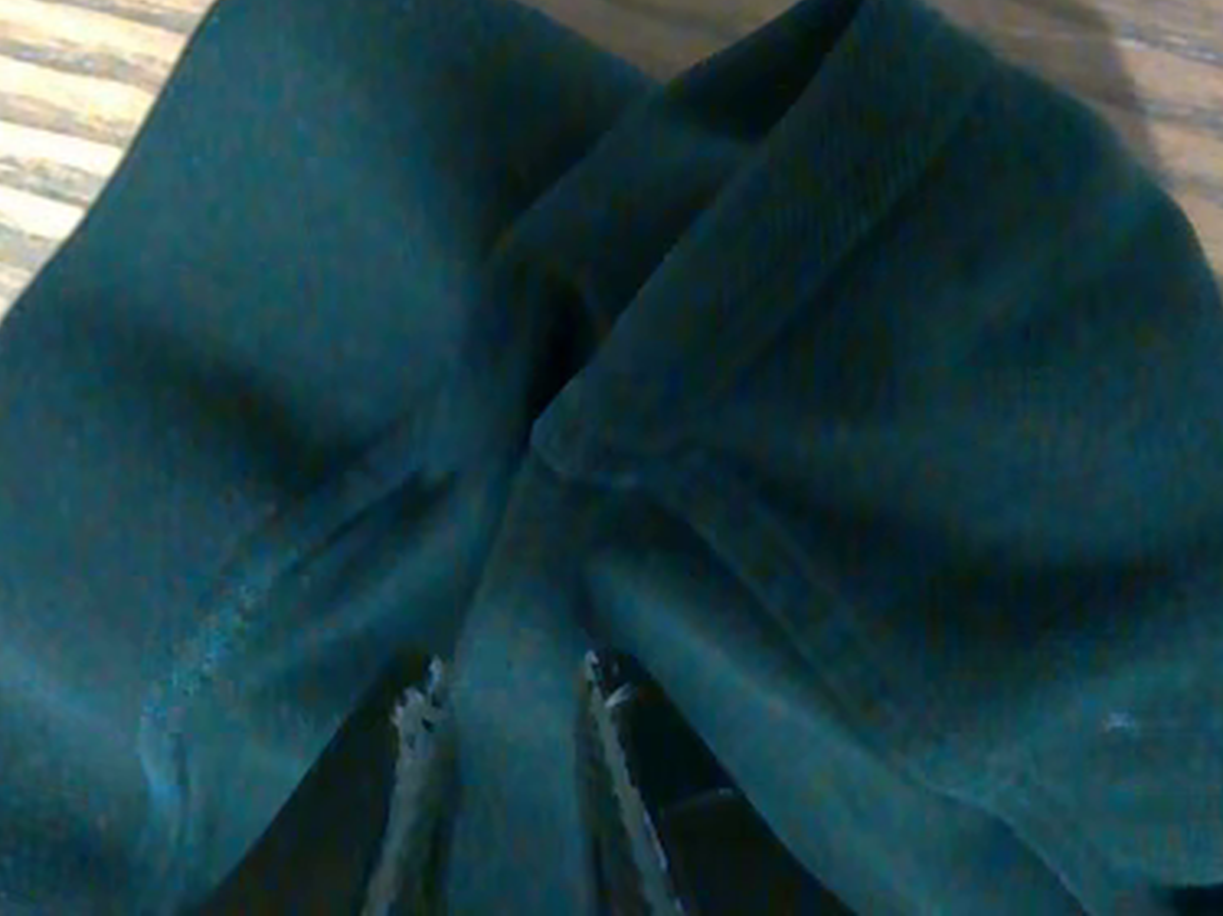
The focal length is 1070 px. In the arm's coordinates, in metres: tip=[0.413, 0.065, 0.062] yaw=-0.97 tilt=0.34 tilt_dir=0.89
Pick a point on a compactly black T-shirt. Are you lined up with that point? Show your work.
Compactly black T-shirt: pixel (531, 358)
Where the gripper would land: (541, 541)
Error right in the image: about -0.003 m
Error up in the image: about 0.023 m
Image right, in the arm's axes = (cos(yaw), sin(yaw)) = (cos(-0.97), sin(-0.97)) = (0.565, -0.825)
Image up, in the arm's axes = (-sin(yaw), cos(yaw)) = (0.825, 0.565)
Move = error right * image right + error up * image up = -0.003 * (0.565, -0.825) + 0.023 * (0.825, 0.565) = (0.017, 0.015) m
Goal = tip + move = (0.413, 0.065) + (0.017, 0.015) = (0.430, 0.080) m
Distance to move = sqrt(0.017^2 + 0.015^2) = 0.023 m
Lined up (within 0.02 m)? 0.023 >= 0.02, so no
